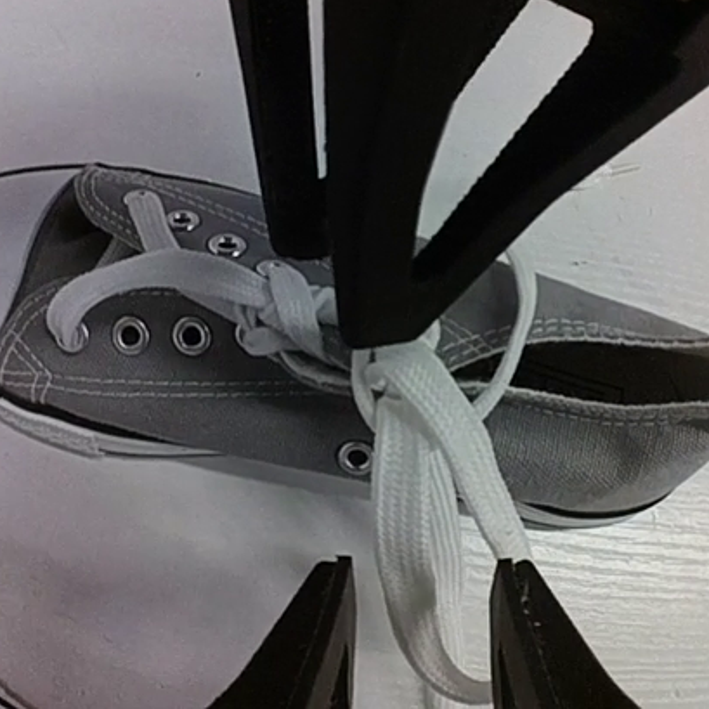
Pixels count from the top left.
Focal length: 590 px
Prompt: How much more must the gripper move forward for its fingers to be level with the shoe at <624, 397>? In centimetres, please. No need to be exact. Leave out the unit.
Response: 5

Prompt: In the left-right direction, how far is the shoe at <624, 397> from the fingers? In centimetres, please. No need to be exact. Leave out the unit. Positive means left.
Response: -5

